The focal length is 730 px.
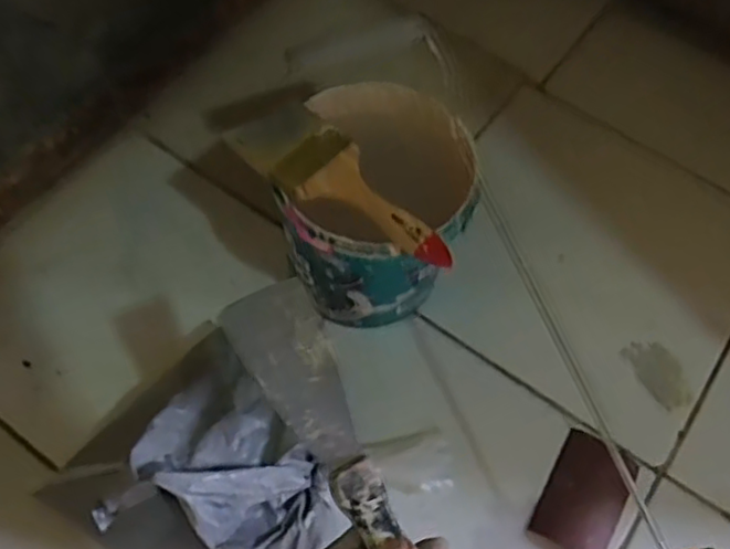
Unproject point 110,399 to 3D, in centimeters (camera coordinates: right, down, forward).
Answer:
(-22.9, 11.2, 65.3)

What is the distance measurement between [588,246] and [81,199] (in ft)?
1.727

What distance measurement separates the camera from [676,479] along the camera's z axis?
64.9 cm

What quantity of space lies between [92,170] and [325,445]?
1.718ft

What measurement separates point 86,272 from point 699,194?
2.123 ft

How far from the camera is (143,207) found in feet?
2.502

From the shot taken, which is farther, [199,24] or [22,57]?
[199,24]

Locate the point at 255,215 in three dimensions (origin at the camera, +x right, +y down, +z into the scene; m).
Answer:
(-0.112, -0.060, 0.744)

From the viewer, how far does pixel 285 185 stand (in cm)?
55.9

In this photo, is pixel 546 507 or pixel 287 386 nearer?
pixel 287 386

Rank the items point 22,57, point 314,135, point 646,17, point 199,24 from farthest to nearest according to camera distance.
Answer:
point 646,17
point 199,24
point 22,57
point 314,135

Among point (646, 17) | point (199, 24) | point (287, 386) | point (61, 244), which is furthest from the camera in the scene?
point (646, 17)

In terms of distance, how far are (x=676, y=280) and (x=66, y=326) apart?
606 millimetres

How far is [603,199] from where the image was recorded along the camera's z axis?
30.85 inches

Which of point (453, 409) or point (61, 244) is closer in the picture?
point (453, 409)

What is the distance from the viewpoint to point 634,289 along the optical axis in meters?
0.730

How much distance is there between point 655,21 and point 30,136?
72.8 cm

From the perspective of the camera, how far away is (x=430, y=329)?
27.51 inches

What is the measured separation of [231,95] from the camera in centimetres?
85.0

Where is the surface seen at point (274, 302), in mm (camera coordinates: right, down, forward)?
(-50, 15, 401)

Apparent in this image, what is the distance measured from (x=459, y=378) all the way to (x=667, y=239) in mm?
278

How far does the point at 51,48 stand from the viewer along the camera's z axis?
0.650 m

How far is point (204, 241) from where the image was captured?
0.745 meters
